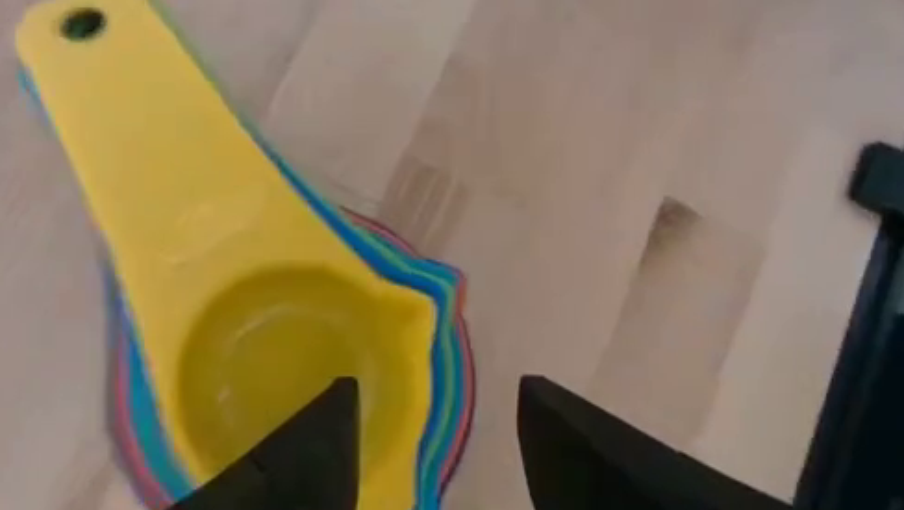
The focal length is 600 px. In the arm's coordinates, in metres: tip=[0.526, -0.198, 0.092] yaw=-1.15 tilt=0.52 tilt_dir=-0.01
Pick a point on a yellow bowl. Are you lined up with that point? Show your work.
Yellow bowl: pixel (262, 381)
Spot straight below the gripper: (410, 402)
Gap right in the picture ≈ -0.032 m
Gap up in the picture ≈ 0.005 m
Picture right, in the arm's axes = (cos(yaw), sin(yaw)) = (cos(-1.15), sin(-1.15)) = (0.408, -0.913)
Picture up, in the arm's axes = (-sin(yaw), cos(yaw)) = (0.913, 0.408)
Move = gap right × picture right + gap up × picture up = -0.032 × (0.408, -0.913) + 0.005 × (0.913, 0.408) = (-0.008, 0.031) m
New position = tip + move = (0.526, -0.198) + (-0.008, 0.031) = (0.518, -0.167) m
Length of the move = √((-0.008)² + 0.031²) = 0.032 m
Lined up (within 0.02 m)? 0.032 ≥ 0.02, so no
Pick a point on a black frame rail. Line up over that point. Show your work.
Black frame rail: pixel (901, 297)
Spot straight below the gripper: (410, 402)
Gap right in the picture ≈ 0.227 m
Gap up in the picture ≈ 0.037 m
Picture right, in the arm's axes = (cos(yaw), sin(yaw)) = (cos(-1.15), sin(-1.15)) = (0.408, -0.913)
Picture up, in the arm's axes = (-sin(yaw), cos(yaw)) = (0.913, 0.408)
Move = gap right × picture right + gap up × picture up = 0.227 × (0.408, -0.913) + 0.037 × (0.913, 0.408) = (0.126, -0.192) m
New position = tip + move = (0.526, -0.198) + (0.126, -0.192) = (0.652, -0.390) m
Length of the move = √(0.126² + (-0.192)²) = 0.230 m
Already lined up (within 0.02 m)? 0.230 ≥ 0.02, so no
